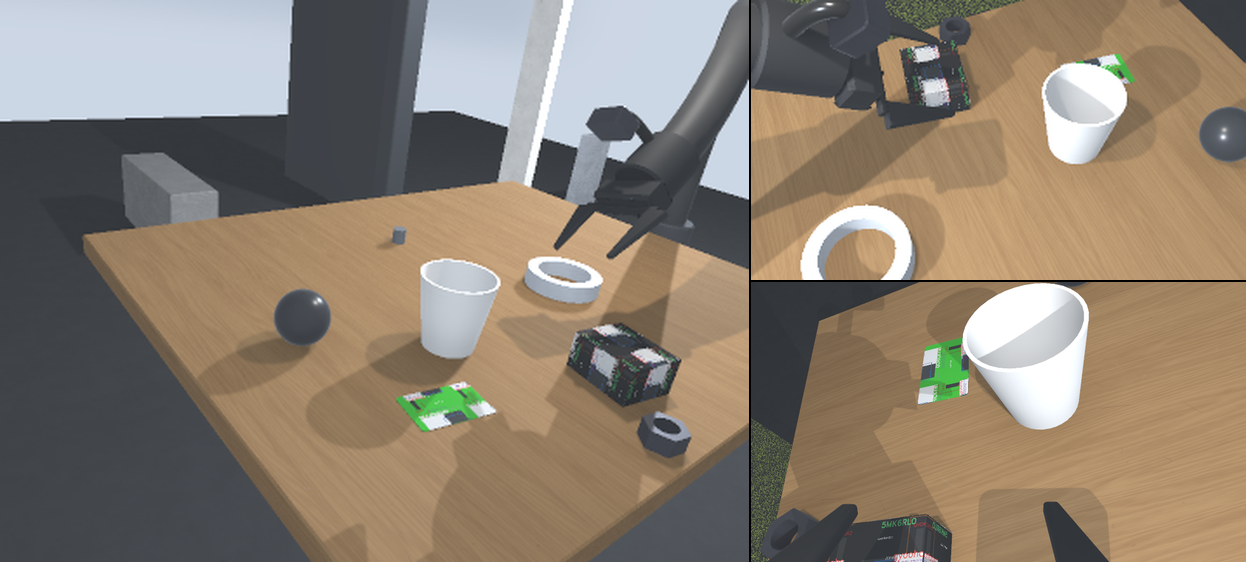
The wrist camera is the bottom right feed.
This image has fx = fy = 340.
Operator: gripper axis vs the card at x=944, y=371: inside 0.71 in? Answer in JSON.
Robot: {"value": false}
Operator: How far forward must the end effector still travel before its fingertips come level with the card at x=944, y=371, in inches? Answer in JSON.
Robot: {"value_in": 9.4}
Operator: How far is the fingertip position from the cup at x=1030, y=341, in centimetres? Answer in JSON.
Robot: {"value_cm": 19.1}
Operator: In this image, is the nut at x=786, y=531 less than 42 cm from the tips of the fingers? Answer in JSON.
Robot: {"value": true}
